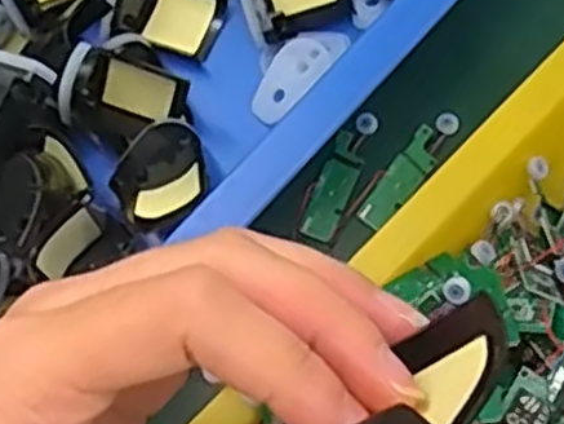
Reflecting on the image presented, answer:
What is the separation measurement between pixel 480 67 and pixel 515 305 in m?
0.108

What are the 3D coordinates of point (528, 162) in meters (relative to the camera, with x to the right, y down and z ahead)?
(0.086, -0.017, 0.297)

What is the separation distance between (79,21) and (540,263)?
195mm

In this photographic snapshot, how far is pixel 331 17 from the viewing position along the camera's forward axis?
0.338 meters

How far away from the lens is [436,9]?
0.302 m

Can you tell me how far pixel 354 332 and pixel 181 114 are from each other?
188 mm

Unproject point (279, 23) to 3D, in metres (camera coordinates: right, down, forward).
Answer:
(-0.001, -0.072, 0.332)

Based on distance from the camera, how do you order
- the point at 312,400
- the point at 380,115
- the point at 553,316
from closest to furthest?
the point at 312,400
the point at 553,316
the point at 380,115

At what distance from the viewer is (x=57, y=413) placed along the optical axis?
0.514ft

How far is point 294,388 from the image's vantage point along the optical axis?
0.148 m

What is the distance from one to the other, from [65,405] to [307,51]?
202 millimetres

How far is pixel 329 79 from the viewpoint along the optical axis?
29.9 cm

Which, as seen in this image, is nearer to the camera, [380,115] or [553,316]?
[553,316]

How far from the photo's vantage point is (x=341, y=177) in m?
0.326

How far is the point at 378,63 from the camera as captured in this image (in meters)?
0.298

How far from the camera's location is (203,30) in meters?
0.356

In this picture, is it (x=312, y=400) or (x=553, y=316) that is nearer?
(x=312, y=400)

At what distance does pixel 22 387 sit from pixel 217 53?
220mm

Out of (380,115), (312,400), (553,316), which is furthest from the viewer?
(380,115)

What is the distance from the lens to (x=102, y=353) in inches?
5.94

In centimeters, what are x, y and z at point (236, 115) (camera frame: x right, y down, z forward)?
(-1.8, -3.9, 35.2)
